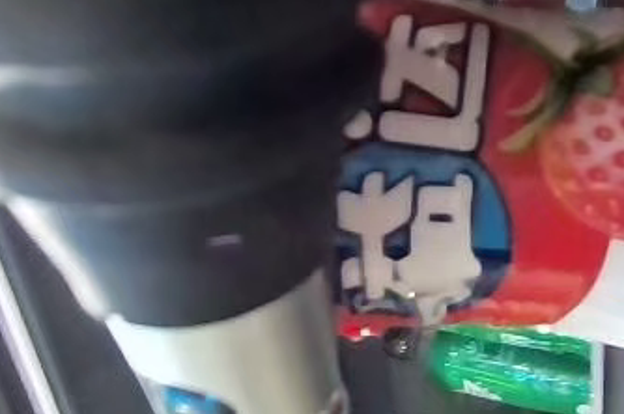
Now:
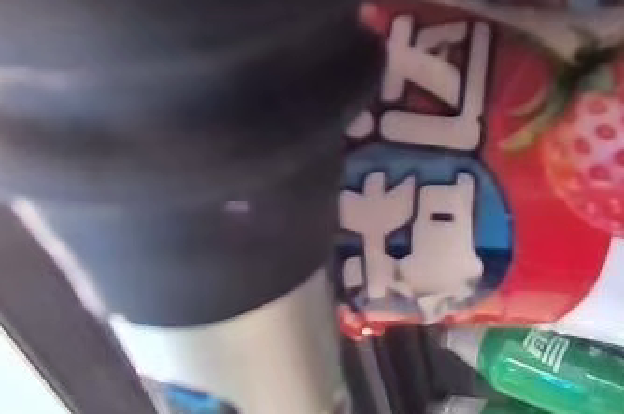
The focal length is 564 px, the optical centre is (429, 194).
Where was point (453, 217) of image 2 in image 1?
moved
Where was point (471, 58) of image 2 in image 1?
moved
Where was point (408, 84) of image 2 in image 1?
moved
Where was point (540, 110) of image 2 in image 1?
moved
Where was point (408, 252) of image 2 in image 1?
moved
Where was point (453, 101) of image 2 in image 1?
moved
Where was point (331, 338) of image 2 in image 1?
on the gripper
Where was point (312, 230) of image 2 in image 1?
on the gripper
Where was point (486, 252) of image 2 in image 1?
moved
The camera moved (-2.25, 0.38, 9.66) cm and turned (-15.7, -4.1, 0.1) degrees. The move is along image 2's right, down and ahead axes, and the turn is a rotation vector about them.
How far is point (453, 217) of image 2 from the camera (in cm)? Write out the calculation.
Same point in image 1: it moved, so can't triangulate
Estimated depth ≈ 8.1 cm
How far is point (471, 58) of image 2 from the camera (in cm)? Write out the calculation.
Same point in image 1: it moved, so can't triangulate
Estimated depth ≈ 8.5 cm
